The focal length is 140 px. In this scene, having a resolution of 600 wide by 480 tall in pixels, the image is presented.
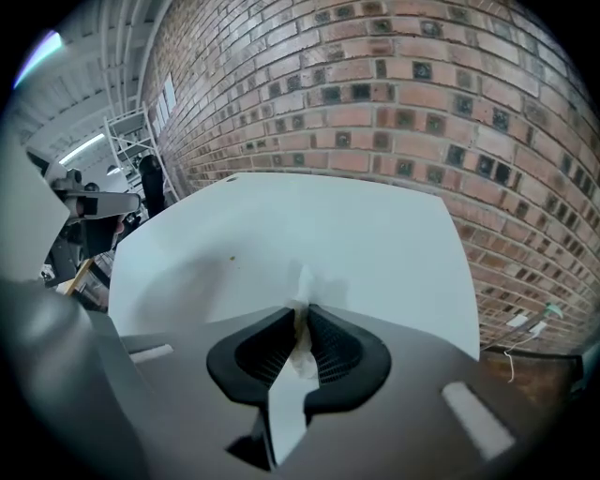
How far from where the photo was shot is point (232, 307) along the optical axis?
13.1cm

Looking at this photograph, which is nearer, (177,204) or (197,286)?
(197,286)

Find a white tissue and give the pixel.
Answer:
(302,299)

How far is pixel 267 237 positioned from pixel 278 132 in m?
0.411

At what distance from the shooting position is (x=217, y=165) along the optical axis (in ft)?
2.356

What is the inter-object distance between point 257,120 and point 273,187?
30.0 cm

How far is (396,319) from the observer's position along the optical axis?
0.333 ft

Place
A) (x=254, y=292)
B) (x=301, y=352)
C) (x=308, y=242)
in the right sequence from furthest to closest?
1. (x=308, y=242)
2. (x=254, y=292)
3. (x=301, y=352)

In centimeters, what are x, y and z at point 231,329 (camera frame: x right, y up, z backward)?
(-6.9, -9.2, -11.5)

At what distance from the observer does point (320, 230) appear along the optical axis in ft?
0.697

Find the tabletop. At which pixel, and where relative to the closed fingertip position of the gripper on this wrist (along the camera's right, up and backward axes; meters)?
[309,235], offset (0.020, 0.054, -0.099)

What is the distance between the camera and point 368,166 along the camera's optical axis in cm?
33.9

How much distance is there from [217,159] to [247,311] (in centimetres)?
87.6

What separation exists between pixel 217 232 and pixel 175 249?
9.3 cm

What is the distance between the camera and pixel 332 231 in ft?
0.683

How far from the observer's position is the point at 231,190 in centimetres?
41.8

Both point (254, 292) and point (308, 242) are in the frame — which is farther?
point (308, 242)

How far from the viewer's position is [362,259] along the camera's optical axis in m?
0.161

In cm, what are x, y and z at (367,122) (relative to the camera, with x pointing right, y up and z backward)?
(16.4, 28.1, -27.0)
